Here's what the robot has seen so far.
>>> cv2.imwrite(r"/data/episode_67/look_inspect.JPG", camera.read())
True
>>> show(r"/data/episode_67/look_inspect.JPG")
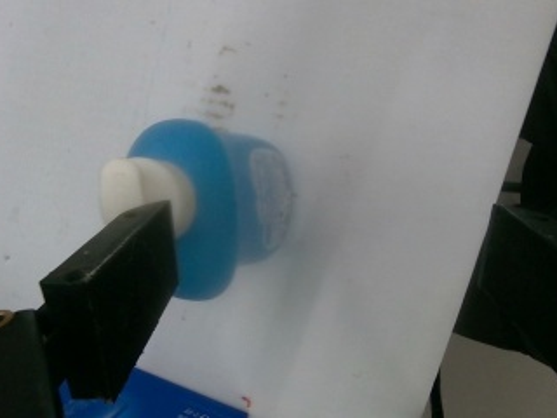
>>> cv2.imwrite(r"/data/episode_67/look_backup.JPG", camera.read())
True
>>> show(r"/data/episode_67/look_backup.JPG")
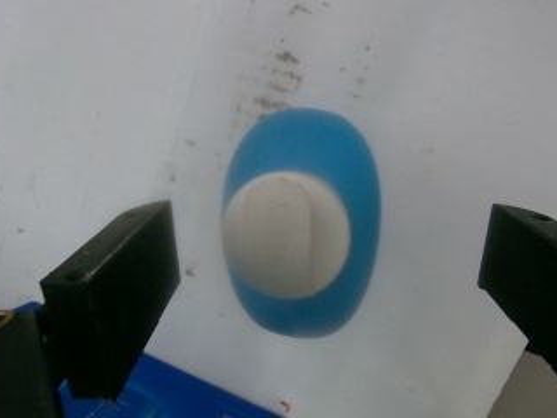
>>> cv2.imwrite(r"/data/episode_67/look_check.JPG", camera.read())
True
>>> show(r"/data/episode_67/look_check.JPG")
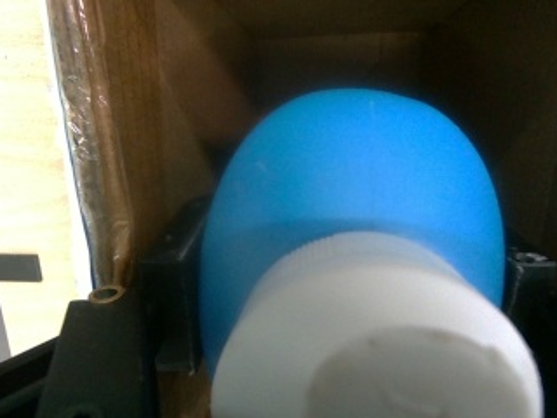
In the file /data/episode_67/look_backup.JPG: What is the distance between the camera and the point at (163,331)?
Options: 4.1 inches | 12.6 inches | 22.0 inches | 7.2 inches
12.6 inches
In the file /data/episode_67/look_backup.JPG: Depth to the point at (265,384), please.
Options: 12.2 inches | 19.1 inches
12.2 inches
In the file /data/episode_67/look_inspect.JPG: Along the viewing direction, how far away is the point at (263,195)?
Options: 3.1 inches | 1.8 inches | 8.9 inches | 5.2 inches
8.9 inches
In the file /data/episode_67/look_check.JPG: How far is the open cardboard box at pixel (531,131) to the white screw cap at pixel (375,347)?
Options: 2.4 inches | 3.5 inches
3.5 inches
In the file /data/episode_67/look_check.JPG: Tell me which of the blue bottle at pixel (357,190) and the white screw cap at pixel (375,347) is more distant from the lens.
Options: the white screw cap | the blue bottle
the blue bottle
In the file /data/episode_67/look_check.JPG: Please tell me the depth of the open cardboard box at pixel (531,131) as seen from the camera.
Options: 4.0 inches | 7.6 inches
4.0 inches
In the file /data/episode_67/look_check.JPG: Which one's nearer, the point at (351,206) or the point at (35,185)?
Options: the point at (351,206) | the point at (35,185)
the point at (351,206)
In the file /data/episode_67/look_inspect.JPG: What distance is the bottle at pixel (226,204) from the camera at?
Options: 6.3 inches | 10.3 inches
6.3 inches
